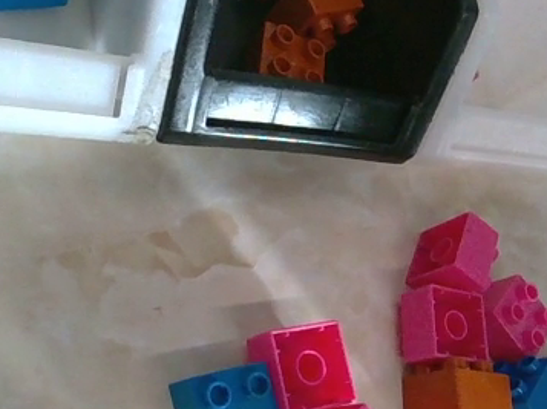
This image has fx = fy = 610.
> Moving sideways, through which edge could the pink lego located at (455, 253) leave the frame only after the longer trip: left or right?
left
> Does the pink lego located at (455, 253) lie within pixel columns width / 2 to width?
yes
